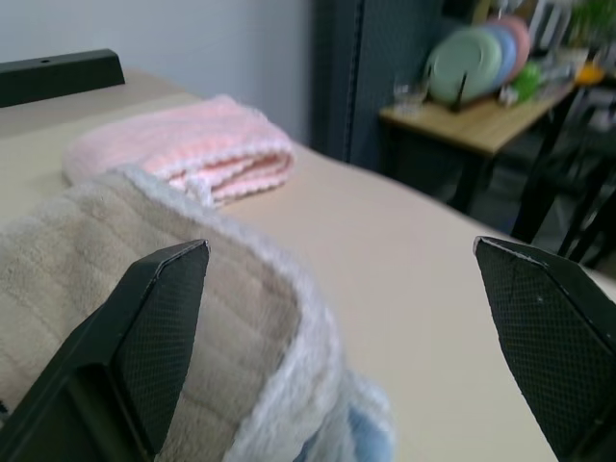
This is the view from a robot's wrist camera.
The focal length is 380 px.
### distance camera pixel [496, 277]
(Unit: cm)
Roughly 9.2cm.

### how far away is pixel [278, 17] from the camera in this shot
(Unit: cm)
That's 84.3cm.

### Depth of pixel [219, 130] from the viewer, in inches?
Depth: 13.0in.

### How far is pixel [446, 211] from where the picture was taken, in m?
About 0.297m from the camera.

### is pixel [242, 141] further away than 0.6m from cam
No.

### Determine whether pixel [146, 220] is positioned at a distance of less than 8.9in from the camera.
Yes.

